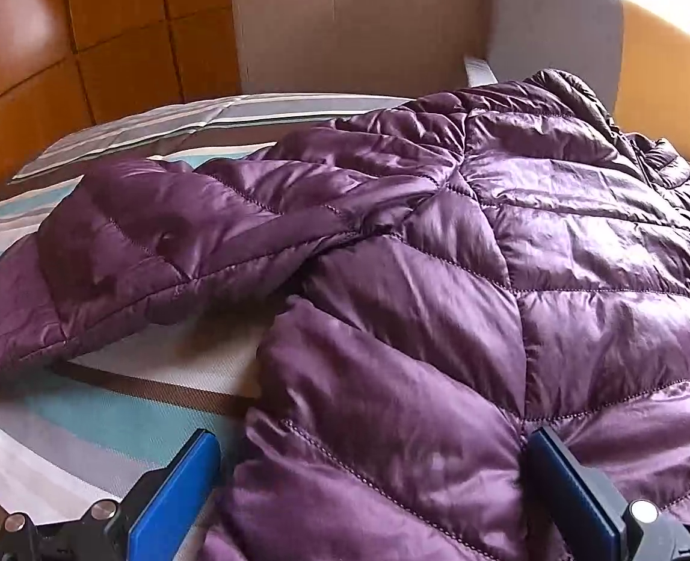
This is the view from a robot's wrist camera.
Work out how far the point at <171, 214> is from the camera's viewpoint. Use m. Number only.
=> 0.154
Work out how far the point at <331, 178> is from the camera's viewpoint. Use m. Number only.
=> 0.169
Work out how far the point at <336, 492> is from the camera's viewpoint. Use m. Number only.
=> 0.081
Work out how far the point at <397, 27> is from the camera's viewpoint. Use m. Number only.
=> 1.061
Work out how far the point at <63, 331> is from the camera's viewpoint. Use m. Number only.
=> 0.128
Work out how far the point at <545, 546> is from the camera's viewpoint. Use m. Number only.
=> 0.065
